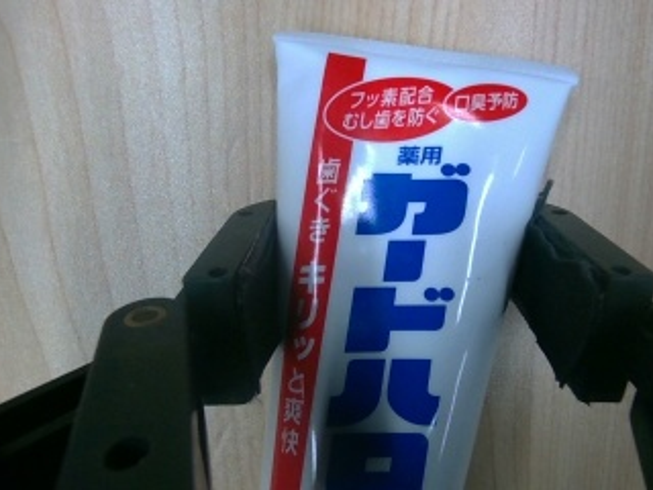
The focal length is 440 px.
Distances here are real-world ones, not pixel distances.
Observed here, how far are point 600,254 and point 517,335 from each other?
0.138 feet

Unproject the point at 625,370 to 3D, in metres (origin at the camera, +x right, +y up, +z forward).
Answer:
(0.049, -0.021, 0.068)

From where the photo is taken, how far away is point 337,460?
0.282 feet

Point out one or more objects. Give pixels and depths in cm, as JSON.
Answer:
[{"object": "white toothpaste tube", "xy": [405, 266], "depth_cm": 8.0}]

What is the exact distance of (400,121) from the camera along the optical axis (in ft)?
0.248

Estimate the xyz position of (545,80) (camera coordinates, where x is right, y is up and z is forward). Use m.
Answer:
(0.038, 0.029, 0.074)

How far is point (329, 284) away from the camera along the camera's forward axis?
8.2cm

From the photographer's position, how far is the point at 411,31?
9.7 cm

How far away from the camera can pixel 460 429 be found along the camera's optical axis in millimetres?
85

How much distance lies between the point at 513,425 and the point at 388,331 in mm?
55

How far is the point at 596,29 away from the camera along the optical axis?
9.3 cm

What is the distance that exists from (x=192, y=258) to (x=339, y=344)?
47mm

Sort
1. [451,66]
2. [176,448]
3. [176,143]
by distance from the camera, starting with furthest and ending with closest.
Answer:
[176,143] > [451,66] > [176,448]

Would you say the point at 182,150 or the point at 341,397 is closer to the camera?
the point at 341,397

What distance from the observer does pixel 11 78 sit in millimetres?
108

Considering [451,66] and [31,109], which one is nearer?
[451,66]

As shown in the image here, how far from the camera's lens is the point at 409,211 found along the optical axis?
0.256ft

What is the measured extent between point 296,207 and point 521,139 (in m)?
0.042
